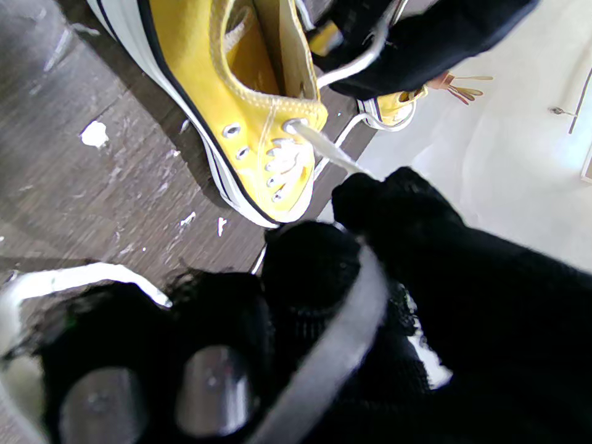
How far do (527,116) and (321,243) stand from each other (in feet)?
2.27

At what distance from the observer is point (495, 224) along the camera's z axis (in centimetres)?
56.6

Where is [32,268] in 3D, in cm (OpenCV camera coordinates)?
(-11.5, 2.0, 13.7)

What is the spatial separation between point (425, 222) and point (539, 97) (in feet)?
2.34

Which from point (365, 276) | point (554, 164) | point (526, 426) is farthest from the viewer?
point (554, 164)

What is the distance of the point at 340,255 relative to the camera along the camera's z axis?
7.9 cm

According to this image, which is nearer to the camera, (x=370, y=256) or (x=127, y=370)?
(x=127, y=370)

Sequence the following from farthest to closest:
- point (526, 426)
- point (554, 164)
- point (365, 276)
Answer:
point (554, 164) > point (365, 276) > point (526, 426)

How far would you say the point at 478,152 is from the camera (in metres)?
0.60

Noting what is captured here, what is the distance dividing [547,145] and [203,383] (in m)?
0.72

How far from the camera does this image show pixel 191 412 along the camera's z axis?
0.06m

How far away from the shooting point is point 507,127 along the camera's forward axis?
61.0 cm

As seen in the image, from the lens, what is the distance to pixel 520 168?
0.59 m

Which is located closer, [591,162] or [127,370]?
[127,370]

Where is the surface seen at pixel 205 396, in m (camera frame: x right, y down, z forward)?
(-0.017, 0.032, 0.060)

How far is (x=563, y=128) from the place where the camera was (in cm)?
61.0

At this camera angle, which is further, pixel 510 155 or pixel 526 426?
pixel 510 155

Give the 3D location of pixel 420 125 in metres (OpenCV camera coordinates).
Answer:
(0.221, -0.172, 0.620)

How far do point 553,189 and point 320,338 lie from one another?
2.147 ft

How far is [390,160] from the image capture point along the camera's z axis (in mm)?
604

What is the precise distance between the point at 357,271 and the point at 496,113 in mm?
666

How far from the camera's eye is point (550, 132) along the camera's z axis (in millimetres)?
609
